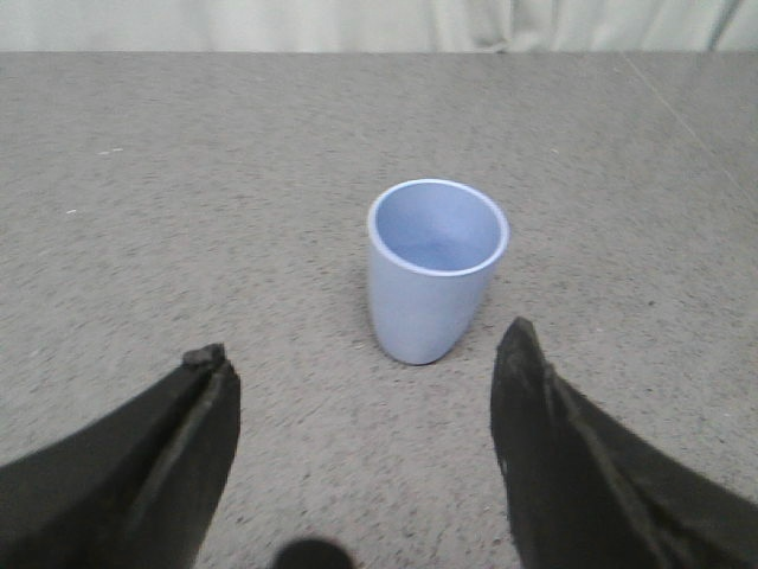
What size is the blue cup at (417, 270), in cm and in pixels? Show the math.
Actual size ≈ 11.7 cm
Edge pixels: (381, 346), (459, 184)
Size in the image = √((459 - 381)² + (346 - 184)²) = 180 px
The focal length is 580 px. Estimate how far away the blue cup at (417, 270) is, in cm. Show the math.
Distance from the camera = focal length × actual size / size in the image = 580 × 11.7 / 180 = 37.7 cm
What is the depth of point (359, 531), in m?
0.312
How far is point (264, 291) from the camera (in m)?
0.421
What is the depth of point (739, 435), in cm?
36.7
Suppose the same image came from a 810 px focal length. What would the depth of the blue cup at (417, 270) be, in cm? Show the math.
Distance from the camera = focal length × actual size / size in the image = 810 × 11.7 / 180 = 52.6 cm
